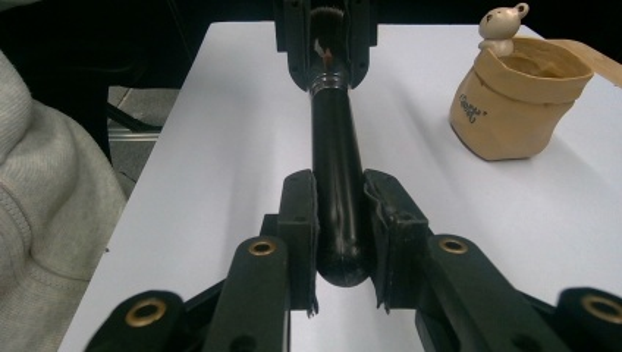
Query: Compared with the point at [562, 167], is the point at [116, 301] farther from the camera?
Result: no
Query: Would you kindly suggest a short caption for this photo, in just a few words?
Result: Robot grippers holding a black rod
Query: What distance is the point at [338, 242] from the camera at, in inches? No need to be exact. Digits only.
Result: 3
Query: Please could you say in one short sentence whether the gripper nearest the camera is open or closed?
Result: The gripper is closed around a black, rod-like object.
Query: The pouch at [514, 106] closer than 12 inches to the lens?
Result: yes
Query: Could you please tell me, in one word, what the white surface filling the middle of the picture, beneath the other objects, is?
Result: Table
